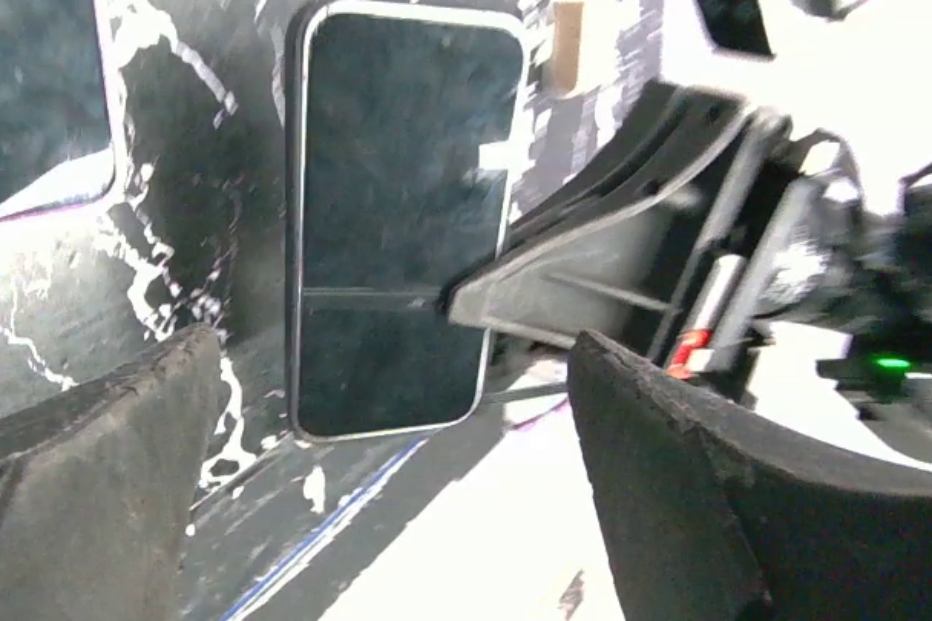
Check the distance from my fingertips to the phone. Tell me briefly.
71 mm in a straight line.

